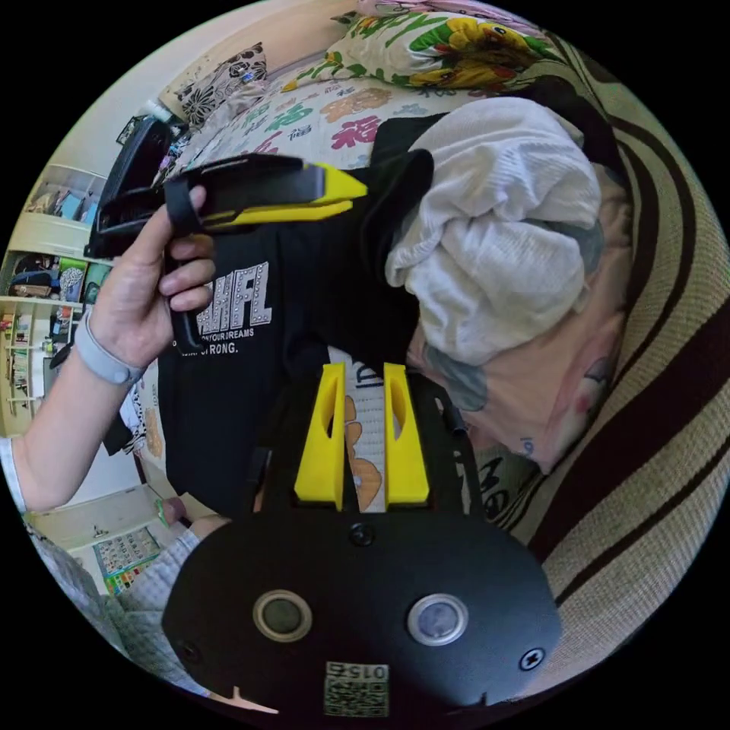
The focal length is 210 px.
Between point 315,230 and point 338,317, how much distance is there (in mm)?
128

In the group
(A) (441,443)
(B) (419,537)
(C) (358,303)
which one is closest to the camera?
(B) (419,537)

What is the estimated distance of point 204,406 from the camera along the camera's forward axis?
29.6 centimetres

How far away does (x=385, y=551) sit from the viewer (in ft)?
0.132

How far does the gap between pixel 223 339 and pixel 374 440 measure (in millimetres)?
268

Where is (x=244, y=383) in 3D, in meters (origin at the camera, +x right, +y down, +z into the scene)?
(-0.172, 0.017, 0.273)

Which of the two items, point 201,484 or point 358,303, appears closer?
point 358,303

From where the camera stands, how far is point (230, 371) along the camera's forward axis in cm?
28.1

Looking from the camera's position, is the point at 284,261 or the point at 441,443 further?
the point at 284,261

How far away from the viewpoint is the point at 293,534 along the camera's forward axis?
43 millimetres

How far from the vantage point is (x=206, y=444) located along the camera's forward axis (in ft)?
0.968

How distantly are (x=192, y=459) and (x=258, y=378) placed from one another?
0.251 meters

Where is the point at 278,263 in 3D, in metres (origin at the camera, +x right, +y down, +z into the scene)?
(-0.119, -0.145, 0.253)

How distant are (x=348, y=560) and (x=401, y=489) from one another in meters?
0.027

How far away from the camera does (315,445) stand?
73 millimetres

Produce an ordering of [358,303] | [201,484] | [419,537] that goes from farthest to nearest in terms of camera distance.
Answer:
[201,484] > [358,303] > [419,537]

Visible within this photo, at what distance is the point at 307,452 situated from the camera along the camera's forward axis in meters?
0.071

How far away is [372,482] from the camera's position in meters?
0.229

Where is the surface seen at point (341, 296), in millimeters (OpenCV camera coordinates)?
(-27, -79, 219)

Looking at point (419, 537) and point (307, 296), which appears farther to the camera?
point (307, 296)

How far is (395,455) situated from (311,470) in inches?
1.15

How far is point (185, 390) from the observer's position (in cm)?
31.2

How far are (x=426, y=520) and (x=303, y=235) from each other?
0.307 m
